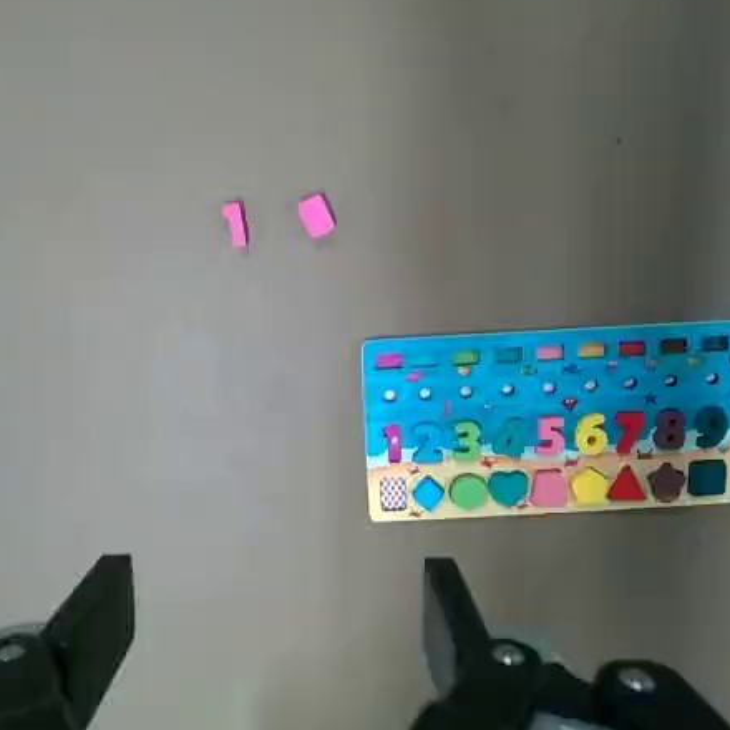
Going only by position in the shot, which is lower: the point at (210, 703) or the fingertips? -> the point at (210, 703)
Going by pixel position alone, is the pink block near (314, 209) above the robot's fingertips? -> yes
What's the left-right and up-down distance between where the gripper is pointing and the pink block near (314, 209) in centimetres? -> 0.1 centimetres right / 13.6 centimetres up
